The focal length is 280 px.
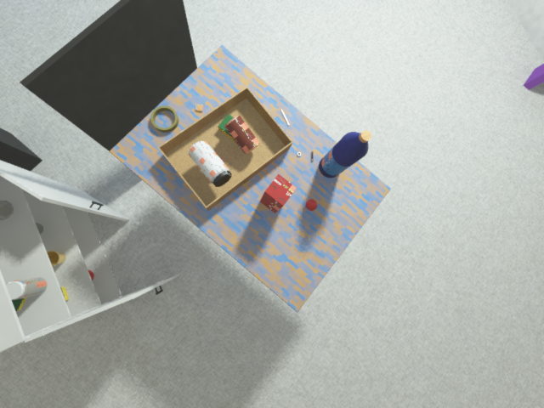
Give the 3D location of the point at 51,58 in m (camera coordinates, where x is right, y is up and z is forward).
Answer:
(-0.647, 0.427, 0.833)

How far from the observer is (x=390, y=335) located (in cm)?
192.8

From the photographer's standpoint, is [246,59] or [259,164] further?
[246,59]

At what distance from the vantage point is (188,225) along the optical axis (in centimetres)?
187.0

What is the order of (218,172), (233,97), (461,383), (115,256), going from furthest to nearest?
(461,383) → (115,256) → (233,97) → (218,172)

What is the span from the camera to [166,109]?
3.373ft

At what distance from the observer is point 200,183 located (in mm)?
1014

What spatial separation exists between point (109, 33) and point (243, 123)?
0.51 m

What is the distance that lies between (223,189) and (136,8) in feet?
2.14

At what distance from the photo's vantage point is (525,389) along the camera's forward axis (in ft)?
6.53

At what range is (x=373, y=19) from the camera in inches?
90.49

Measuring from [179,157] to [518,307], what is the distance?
2.56 metres

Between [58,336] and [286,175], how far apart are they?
1.71 meters

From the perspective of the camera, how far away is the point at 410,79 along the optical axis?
7.403ft

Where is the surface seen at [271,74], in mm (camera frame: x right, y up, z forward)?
(-3, 964, 2112)

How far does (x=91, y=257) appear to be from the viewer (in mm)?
1756

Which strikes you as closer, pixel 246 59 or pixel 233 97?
pixel 233 97
